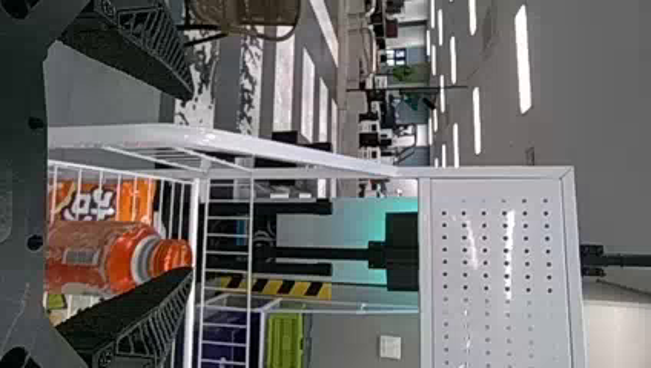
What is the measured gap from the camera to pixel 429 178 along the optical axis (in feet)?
1.482

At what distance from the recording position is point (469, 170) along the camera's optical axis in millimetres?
439

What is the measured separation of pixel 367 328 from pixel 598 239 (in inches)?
73.91

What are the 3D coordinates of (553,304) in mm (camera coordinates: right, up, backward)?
(283, -151, -408)

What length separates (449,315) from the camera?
1.409 feet

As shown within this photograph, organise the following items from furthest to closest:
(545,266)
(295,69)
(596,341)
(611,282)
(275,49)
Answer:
(295,69)
(275,49)
(611,282)
(596,341)
(545,266)

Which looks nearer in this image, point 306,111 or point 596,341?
point 596,341

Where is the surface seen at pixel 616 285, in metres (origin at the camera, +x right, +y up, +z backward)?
(1.881, -0.670, -2.130)

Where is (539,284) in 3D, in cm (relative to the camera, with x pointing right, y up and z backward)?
(26.8, -12.8, -41.3)

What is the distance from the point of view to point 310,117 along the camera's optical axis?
475.6cm

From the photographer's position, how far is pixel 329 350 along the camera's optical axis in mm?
2078

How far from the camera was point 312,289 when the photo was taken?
6.877 ft

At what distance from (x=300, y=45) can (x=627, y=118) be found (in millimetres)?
3435

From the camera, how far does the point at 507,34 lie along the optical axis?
4482 millimetres

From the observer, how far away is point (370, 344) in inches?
79.10

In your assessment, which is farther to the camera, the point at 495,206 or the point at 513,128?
the point at 513,128

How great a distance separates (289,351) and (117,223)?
69.00 inches

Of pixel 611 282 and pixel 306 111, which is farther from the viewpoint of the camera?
pixel 306 111

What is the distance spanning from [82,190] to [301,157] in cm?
38.4

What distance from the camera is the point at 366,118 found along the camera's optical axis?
29.241 feet

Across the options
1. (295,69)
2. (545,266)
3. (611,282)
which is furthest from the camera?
(295,69)

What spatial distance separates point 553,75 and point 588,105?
726 mm

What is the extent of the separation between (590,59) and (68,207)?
350.1cm
